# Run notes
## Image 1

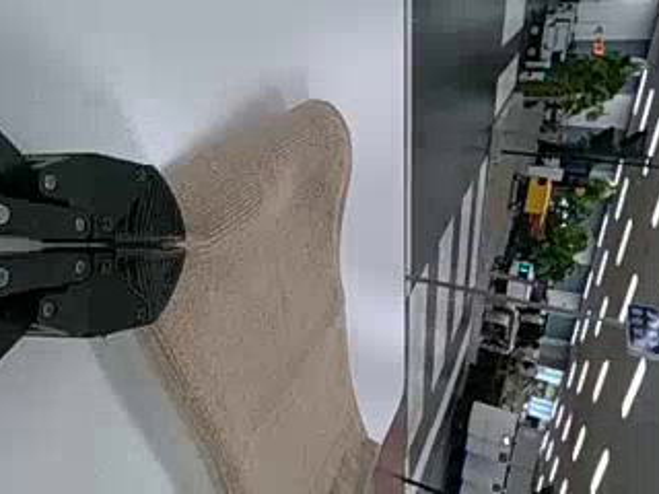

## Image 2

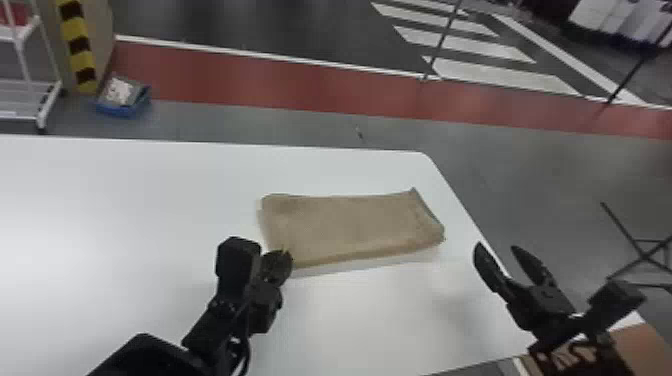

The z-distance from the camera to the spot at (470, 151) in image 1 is 5.23 metres.
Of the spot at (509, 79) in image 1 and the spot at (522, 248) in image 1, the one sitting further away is the spot at (522, 248) in image 1.
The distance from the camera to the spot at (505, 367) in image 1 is 8.66 metres.
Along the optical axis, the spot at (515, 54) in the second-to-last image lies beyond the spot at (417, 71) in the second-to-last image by 3.81 metres.
